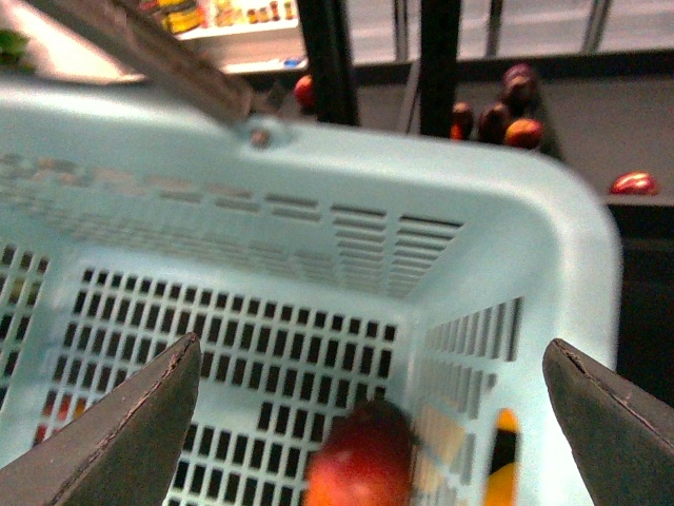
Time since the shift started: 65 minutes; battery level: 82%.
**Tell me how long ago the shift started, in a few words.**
65 minutes

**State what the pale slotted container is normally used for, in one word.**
Holding

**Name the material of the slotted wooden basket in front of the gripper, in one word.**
Plastic

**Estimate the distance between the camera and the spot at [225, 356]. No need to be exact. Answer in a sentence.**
From the lens, the spot at [225, 356] is about 0.34 meters away.

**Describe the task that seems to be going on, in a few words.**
Handling produce-like items with a basket

